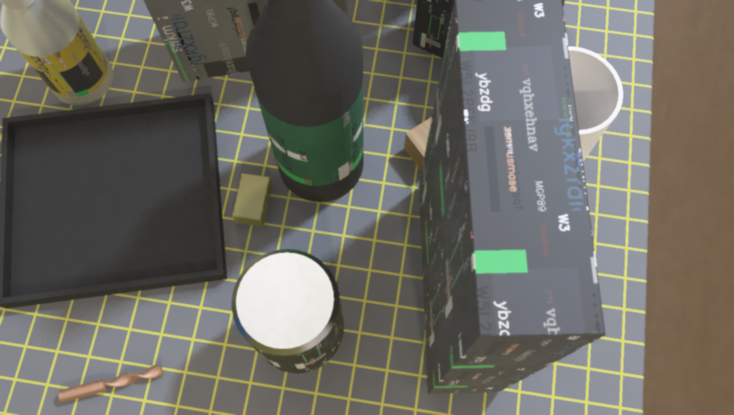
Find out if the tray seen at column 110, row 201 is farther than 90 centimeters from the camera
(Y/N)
N
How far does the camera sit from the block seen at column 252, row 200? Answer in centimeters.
61.2 centimeters
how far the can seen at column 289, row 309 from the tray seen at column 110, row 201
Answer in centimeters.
23.3 centimeters
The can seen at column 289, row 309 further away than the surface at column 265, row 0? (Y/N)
N
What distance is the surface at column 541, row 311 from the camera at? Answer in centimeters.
32.1 centimeters
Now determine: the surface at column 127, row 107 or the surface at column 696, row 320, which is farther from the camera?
the surface at column 696, row 320
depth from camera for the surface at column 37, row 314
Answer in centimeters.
59.7 centimeters
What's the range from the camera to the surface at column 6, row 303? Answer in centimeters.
58.3 centimeters
